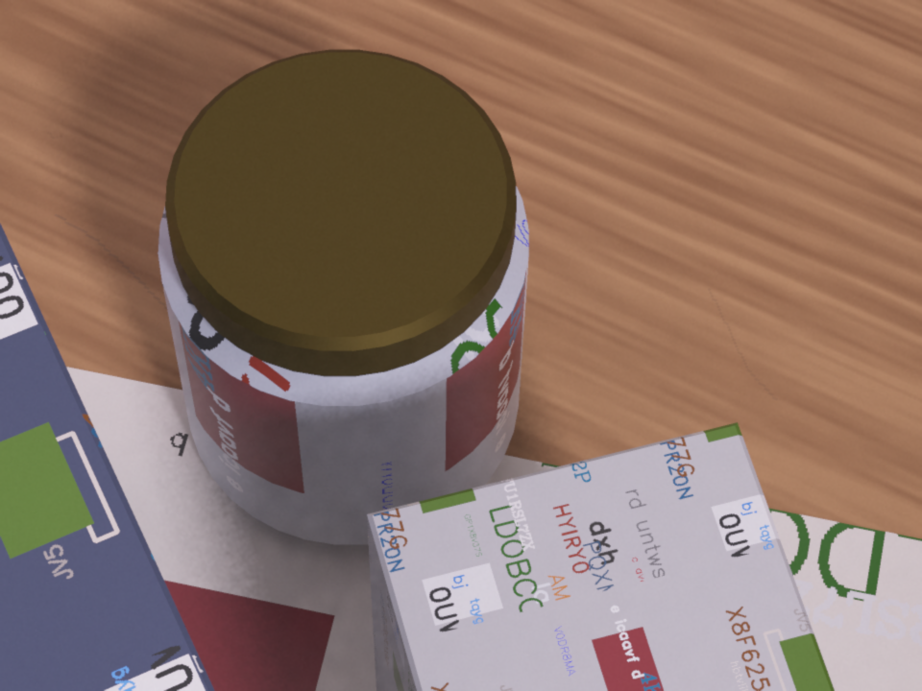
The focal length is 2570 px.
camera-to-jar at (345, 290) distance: 0.502 m
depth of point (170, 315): 0.532 m
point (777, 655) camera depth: 0.422 m
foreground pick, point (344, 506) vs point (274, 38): point (344, 506)
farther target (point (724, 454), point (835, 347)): point (835, 347)
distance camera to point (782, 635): 0.424 m
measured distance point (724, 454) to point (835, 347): 0.174 m
